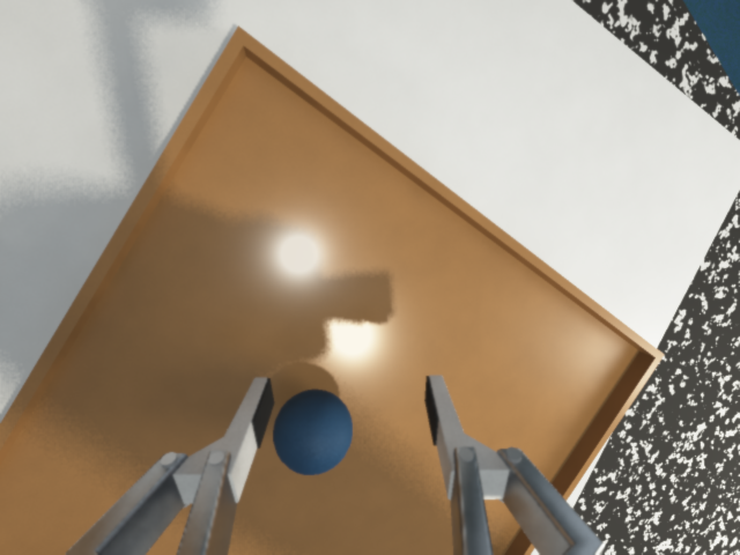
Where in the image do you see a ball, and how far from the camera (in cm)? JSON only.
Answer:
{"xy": [312, 431], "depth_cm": 15.8}

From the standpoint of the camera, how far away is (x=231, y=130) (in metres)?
0.161

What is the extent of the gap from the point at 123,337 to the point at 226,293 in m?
0.051

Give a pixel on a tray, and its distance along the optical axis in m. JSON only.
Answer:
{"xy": [303, 303], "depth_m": 0.184}

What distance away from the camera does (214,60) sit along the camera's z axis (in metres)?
0.157

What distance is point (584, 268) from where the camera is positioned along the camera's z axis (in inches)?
8.88

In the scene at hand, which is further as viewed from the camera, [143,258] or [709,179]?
[709,179]

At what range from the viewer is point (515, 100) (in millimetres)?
194

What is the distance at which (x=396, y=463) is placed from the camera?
0.216 metres

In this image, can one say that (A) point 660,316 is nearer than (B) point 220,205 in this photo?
No

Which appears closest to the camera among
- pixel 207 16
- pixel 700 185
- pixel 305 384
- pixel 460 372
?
pixel 207 16

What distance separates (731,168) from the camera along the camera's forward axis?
0.239 metres

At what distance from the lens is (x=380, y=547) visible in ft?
0.738

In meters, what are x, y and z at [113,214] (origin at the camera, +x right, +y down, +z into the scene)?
(-0.117, -0.029, 0.159)

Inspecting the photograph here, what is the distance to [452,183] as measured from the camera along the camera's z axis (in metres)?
0.194

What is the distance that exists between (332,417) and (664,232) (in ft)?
0.811

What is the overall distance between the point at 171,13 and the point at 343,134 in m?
0.087

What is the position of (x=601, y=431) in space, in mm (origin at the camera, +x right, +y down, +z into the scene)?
(159, 106, 240)

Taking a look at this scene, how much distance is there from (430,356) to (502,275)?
65 mm
